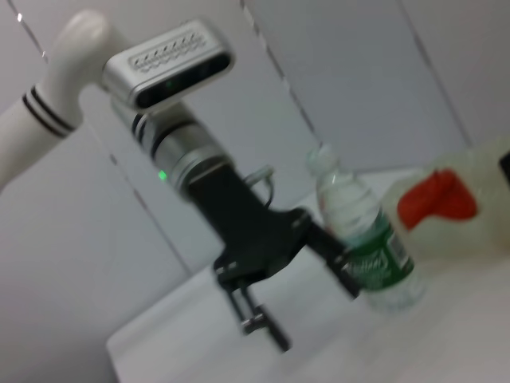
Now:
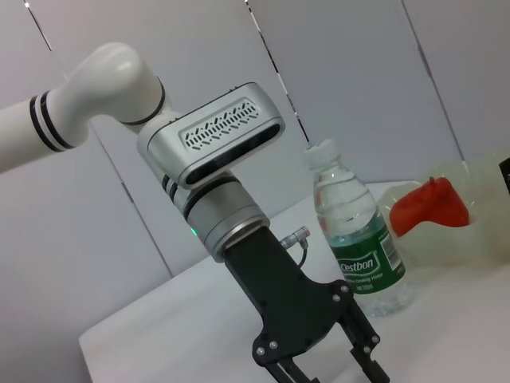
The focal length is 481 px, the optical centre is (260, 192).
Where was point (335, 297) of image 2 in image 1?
moved
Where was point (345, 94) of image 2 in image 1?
[347, 85]
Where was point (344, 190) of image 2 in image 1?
[347, 192]
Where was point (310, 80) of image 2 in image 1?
[312, 72]
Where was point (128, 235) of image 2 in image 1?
[144, 239]
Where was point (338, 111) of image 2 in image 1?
[342, 102]
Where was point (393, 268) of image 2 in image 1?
[401, 265]
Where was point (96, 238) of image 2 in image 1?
[113, 244]
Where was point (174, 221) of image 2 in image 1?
[188, 222]
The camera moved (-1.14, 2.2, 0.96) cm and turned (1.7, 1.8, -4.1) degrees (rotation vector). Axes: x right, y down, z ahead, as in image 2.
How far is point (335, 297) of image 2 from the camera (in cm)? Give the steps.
Same point in image 1: it moved, so can't triangulate
Depth ~ 34.9 cm
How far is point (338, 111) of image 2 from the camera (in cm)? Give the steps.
Same point in image 1: (342, 102)
Lens distortion: small
With the camera's turn undone = (342, 102) rotated by (-1.7, -1.8, 4.1) degrees = (332, 123)
Disparity in y = 123 - 111 = 12 px
Pixels from centre = 123 - 192 = -69 px
Depth = (focal length * move down - pixels from centre * move ahead) / disparity = (481 * 2.2 - (-69) * 0.96) / 12 = (1058.2 - (-66.24)) / 12 = 1124.44 / 12 = 93.7 cm
